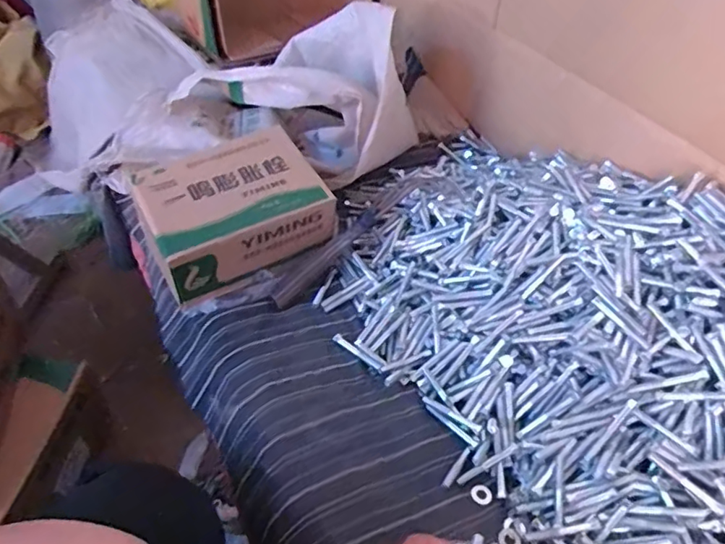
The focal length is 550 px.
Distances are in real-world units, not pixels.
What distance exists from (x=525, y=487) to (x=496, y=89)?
0.526 metres

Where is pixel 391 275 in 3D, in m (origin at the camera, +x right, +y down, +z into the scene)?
(0.030, 0.004, 0.583)

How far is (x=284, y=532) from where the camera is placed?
419mm

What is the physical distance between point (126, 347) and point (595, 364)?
0.813 m

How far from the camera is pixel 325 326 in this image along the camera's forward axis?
54.4cm

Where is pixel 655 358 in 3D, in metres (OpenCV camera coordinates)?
(0.243, 0.072, 0.465)

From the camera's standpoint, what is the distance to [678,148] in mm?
598

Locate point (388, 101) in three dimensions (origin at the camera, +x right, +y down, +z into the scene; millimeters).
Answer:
(31, -206, 678)

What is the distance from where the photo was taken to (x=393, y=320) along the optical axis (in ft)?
1.768

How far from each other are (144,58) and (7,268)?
488 mm

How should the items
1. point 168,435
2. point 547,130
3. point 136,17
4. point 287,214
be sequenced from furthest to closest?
1. point 168,435
2. point 136,17
3. point 547,130
4. point 287,214

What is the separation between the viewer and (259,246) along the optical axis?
1.778 ft

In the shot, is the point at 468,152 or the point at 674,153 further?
the point at 468,152

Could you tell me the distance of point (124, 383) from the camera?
0.978m

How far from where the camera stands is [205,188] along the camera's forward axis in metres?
0.543

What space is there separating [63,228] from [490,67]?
95.1cm

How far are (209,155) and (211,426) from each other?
273 mm

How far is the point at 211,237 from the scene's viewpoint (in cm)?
50.8

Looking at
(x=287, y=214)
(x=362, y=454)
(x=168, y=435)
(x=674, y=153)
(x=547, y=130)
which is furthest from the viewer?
(x=168, y=435)

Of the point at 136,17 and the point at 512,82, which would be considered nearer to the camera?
the point at 512,82

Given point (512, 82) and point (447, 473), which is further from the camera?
point (512, 82)

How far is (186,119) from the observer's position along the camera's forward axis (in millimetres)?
679

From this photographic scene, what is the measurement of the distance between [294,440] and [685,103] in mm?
509
